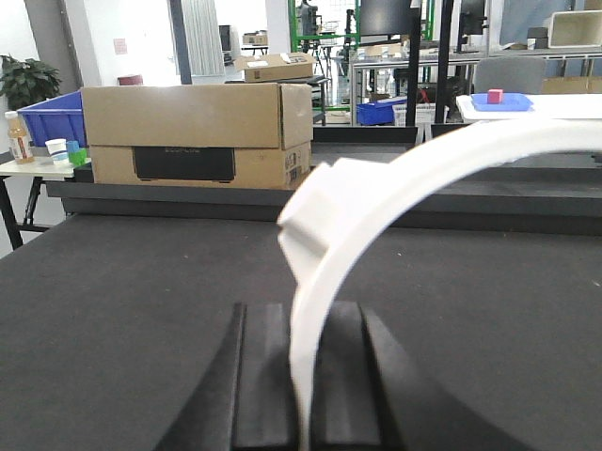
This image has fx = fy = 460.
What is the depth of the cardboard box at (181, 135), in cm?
106.2
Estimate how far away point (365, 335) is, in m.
0.094
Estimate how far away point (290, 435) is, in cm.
7.1
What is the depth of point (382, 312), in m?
0.695
